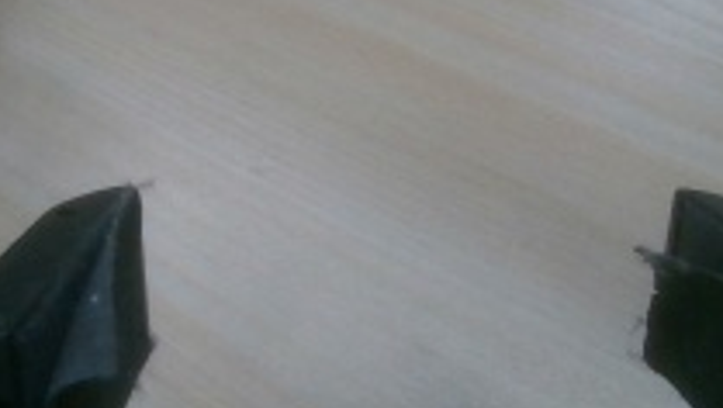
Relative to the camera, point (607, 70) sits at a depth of 7.0 inches.
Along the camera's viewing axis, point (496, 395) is 5.5 inches out.
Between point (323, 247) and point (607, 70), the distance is 3.2 inches.
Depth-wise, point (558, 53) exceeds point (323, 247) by 1.0 inches.
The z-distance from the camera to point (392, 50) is 7.3 inches.
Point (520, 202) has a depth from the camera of 6.3 inches.
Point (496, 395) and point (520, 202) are 1.7 inches apart.
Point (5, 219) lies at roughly 6.4 inches from the camera.
